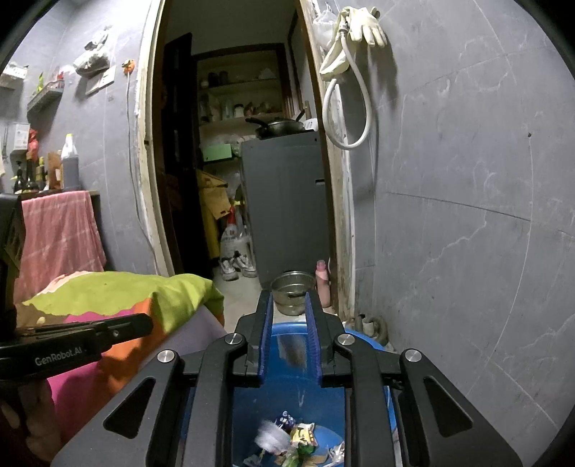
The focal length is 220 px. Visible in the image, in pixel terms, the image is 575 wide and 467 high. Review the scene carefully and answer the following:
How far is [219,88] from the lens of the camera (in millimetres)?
1639

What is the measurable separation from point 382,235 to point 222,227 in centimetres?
126.2

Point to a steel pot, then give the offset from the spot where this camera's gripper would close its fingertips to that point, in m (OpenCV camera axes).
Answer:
(292,293), offset (0.030, 0.205, 0.848)

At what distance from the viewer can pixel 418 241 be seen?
0.533 metres

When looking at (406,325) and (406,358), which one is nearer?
(406,358)

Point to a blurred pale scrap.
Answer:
(268, 437)

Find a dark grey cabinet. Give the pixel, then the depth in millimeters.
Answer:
(288,205), 1099 millimeters

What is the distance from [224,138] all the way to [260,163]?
1.001 metres

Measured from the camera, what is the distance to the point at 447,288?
0.423 metres

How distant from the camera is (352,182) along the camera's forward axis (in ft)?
2.421

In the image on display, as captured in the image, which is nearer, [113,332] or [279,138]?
[113,332]

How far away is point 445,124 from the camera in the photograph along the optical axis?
0.340 metres

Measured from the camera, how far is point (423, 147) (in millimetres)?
439

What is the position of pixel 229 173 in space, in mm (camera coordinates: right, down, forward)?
(-468, -555, 1756)

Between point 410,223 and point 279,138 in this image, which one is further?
point 279,138

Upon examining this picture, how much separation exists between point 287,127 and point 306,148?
10.24 inches

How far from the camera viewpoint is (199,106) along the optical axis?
1.634 m

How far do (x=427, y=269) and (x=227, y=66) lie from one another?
226.2cm

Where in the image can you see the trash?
[300,440]

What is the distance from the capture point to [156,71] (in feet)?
1.973

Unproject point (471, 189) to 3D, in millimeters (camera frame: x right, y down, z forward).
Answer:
(374, -101, 318)
